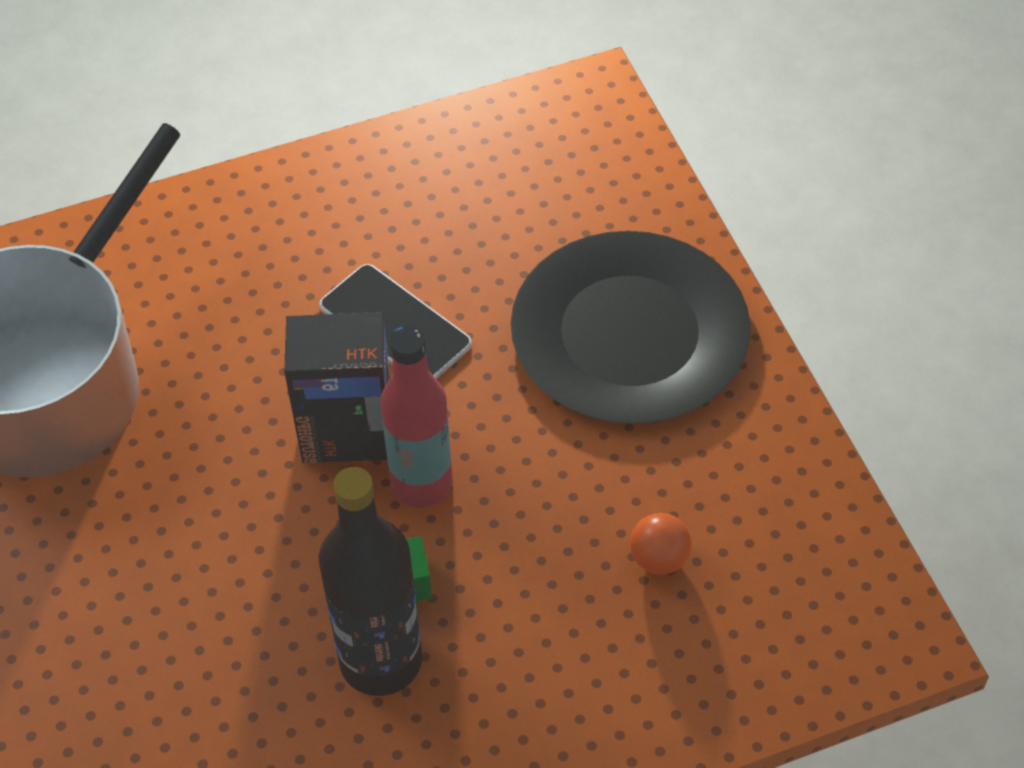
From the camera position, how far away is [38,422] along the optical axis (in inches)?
68.61

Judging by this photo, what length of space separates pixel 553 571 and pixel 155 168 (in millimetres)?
570

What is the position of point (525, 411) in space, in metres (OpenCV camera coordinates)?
(0.013, 0.027, 1.853)

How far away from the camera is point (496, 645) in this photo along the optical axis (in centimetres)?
170.6

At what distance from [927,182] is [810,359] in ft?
1.282

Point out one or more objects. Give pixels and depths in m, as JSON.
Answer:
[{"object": "plate", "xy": [630, 326], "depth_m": 1.906}, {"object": "ball", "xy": [660, 543], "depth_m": 1.703}]

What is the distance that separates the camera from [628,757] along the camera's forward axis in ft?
5.386

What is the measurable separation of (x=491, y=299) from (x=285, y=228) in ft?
0.790

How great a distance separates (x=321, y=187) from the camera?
6.639 ft

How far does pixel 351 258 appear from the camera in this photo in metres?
1.967

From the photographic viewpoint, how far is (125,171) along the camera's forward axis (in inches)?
113.87

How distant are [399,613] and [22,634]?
1.267 ft

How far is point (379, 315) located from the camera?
1.728 metres

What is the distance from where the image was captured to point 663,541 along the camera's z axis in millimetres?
1704

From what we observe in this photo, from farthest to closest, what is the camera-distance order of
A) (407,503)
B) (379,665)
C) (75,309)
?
(75,309) → (407,503) → (379,665)

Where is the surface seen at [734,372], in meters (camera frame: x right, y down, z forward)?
(0.221, -0.011, 1.858)

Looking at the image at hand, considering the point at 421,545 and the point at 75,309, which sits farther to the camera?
the point at 75,309
